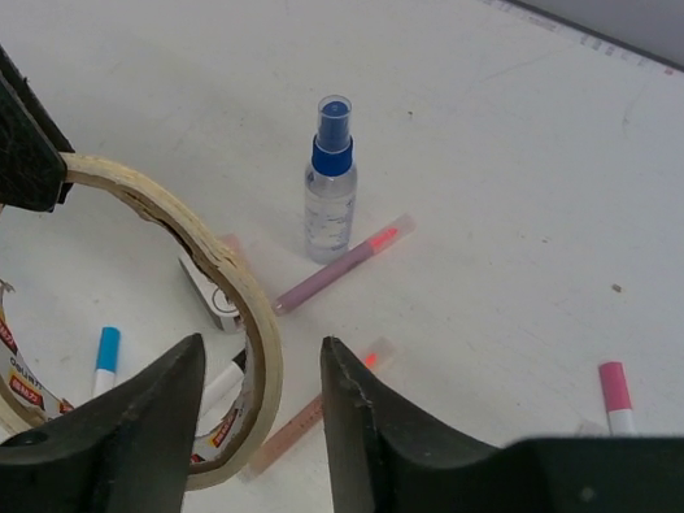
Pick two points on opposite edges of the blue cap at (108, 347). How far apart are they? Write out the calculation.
Physical size ≈ 2.9 cm
Edge pixels: (105, 369), (111, 327)
Size in the image = sqrt((111 - 105)^2 + (369 - 327)^2) = 42 px
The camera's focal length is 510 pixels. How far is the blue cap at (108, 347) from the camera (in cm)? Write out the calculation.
Depth = focal length * physical size / size in the image = 510 * 2.9 / 42 = 35.2 cm
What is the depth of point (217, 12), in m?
0.501
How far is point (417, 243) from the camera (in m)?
0.367
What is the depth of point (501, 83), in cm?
43.6
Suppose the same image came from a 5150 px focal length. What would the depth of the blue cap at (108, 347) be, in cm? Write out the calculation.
Depth = focal length * physical size / size in the image = 5150 * 2.9 / 42 = 355.6 cm
